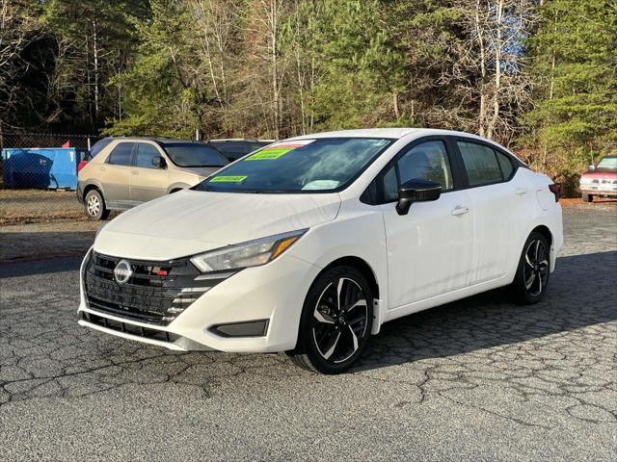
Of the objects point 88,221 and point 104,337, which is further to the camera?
point 88,221

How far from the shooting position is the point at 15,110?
35.8m

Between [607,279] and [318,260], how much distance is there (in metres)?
5.08

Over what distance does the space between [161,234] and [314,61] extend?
28213 millimetres

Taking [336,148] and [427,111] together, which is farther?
[427,111]

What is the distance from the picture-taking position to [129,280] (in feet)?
13.1

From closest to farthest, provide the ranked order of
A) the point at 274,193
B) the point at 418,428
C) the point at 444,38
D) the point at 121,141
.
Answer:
the point at 418,428
the point at 274,193
the point at 121,141
the point at 444,38

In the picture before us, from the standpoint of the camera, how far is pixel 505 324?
5.62 metres

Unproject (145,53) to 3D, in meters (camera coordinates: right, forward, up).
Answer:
(-9.50, 37.75, 10.34)

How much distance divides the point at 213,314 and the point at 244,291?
23 centimetres

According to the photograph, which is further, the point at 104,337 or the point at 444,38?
the point at 444,38

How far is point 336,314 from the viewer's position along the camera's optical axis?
13.8 feet

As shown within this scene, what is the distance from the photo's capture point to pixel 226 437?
10.8ft

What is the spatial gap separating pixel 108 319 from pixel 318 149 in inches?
83.7

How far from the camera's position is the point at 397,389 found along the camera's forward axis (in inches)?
157

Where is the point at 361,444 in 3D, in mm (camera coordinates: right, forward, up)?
(261, 3227, -1061)

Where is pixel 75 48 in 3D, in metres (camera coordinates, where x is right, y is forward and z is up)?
(-14.60, 40.75, 11.46)

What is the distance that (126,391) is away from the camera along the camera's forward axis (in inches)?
155

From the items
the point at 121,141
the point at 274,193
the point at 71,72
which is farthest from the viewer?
the point at 71,72

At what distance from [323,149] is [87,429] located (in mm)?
2790

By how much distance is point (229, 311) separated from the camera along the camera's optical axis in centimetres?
379

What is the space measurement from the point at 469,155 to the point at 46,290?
4.60 m

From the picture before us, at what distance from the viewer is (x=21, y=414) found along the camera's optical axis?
11.8ft
